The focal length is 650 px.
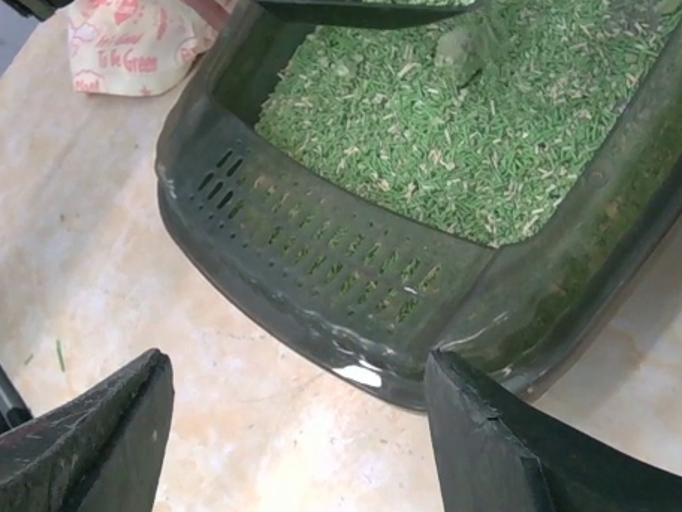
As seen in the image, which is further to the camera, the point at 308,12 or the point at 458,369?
the point at 308,12

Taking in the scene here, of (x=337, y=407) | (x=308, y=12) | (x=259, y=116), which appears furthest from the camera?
(x=259, y=116)

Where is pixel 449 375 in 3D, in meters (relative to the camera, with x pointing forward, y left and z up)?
(0.126, -0.021, -0.023)

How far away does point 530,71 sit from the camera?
13.49 inches

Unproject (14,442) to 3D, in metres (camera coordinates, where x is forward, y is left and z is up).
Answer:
(0.089, 0.046, -0.026)

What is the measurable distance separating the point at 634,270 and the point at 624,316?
0.061 meters

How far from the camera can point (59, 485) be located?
79 mm

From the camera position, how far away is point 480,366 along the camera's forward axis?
23.3 centimetres

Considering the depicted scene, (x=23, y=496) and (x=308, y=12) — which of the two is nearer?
(x=23, y=496)

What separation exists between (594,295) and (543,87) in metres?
0.145

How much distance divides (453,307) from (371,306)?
0.037 m

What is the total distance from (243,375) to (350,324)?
13.0 cm

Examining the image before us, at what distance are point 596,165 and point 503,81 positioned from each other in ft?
0.430

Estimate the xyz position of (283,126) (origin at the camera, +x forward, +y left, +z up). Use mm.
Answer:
(388, 35, 77)

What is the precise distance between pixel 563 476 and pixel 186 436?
1.086 feet

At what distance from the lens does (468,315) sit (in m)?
0.235

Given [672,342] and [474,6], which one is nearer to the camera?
[474,6]

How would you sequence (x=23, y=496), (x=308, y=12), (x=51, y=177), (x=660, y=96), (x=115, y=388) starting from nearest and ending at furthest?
1. (x=23, y=496)
2. (x=115, y=388)
3. (x=660, y=96)
4. (x=308, y=12)
5. (x=51, y=177)

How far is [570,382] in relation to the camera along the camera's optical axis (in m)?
0.289

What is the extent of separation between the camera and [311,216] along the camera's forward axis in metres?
0.300

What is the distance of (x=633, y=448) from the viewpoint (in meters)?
0.268

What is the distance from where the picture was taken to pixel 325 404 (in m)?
0.341

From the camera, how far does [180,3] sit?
0.440 m
